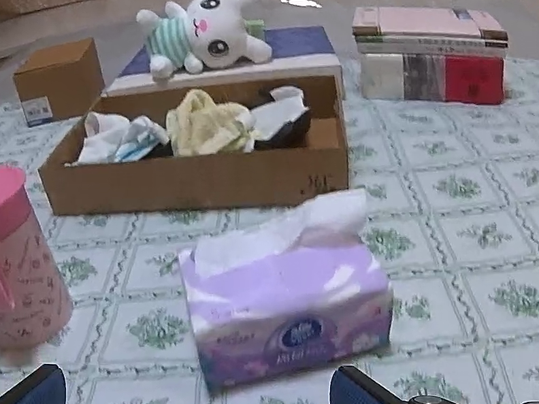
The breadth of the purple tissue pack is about 13.2 cm.
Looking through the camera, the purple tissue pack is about 31.7 cm away.
